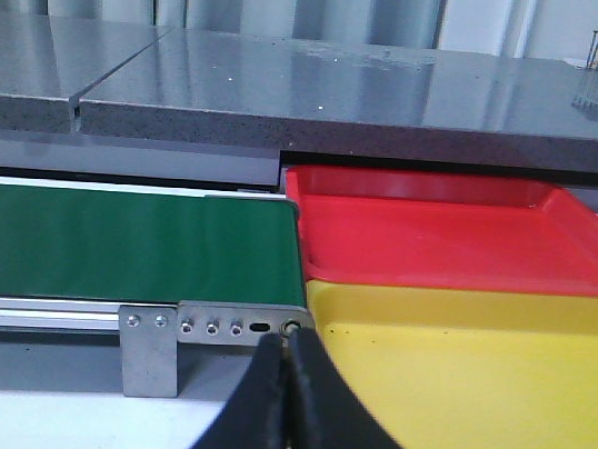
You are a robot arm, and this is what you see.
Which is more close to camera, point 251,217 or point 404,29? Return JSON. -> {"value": "point 251,217"}
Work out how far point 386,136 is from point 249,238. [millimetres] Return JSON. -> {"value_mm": 271}
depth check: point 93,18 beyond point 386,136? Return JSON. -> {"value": true}
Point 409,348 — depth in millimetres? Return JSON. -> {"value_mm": 405}
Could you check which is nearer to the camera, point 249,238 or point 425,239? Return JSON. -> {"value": "point 249,238"}
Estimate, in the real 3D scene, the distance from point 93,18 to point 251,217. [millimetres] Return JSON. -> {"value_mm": 929}
